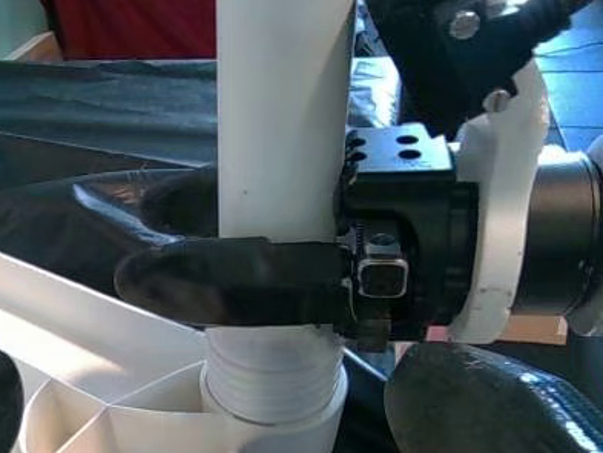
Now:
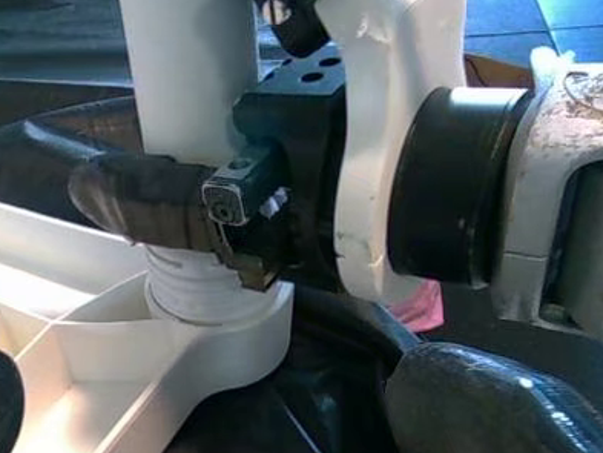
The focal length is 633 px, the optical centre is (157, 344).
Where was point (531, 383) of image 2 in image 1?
on the gripper
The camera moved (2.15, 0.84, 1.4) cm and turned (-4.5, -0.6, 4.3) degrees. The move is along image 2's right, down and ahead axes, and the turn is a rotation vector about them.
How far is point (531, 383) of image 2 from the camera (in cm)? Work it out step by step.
In image 1: it moves with the camera, so can't triangulate
Depth ~ 7.5 cm
